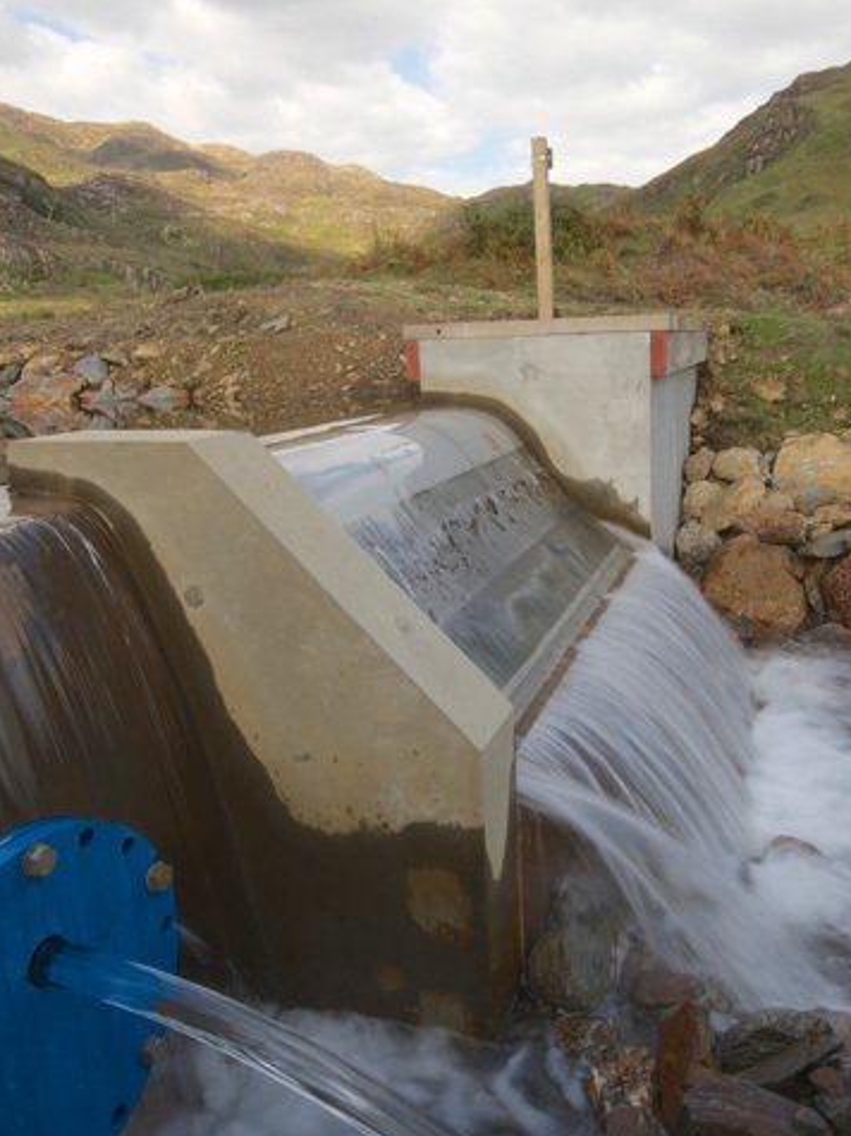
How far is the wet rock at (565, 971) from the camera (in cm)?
325.8
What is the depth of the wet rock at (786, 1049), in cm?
287.3
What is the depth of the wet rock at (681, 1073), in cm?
283.6
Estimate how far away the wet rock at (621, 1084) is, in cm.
293.2
